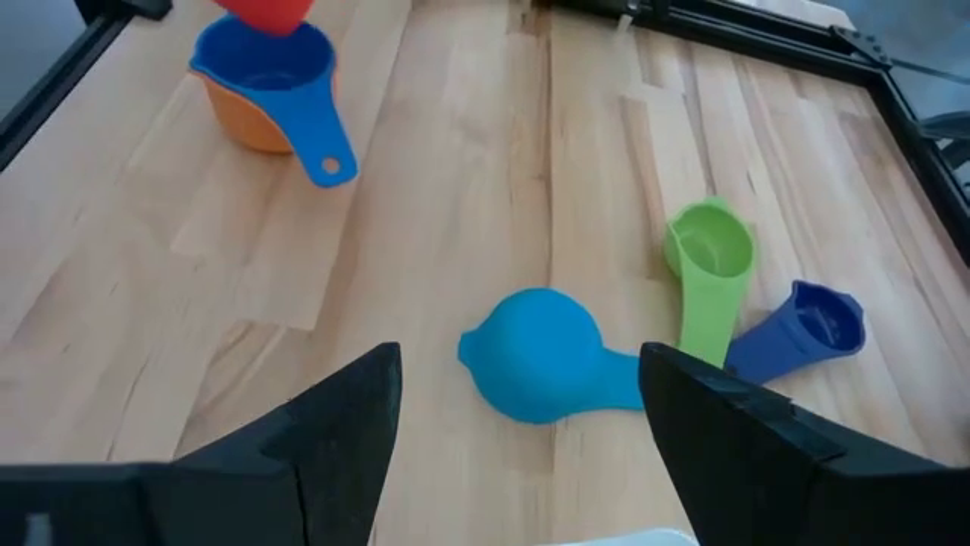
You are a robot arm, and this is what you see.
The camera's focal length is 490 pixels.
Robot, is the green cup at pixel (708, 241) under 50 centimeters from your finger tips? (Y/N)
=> Y
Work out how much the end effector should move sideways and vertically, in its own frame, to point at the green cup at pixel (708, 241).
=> 15.3 centimeters right, 4.5 centimeters down
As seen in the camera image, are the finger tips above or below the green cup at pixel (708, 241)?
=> below
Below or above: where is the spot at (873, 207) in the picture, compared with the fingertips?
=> above
